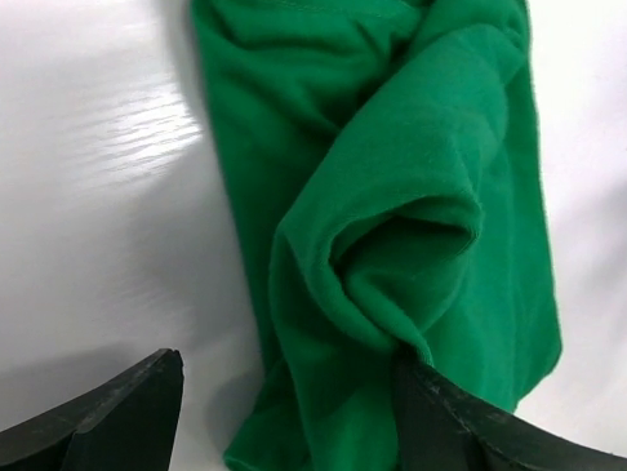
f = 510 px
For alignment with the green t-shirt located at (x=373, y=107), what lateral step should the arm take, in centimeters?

Just about 2.4 cm right.

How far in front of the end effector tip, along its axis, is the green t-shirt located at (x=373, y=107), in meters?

About 0.048 m, forward only.

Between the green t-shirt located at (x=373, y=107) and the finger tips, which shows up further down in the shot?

The finger tips are further down in the shot.

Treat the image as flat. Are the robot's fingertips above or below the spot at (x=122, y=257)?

The robot's fingertips appear below the spot at (x=122, y=257) in the image.

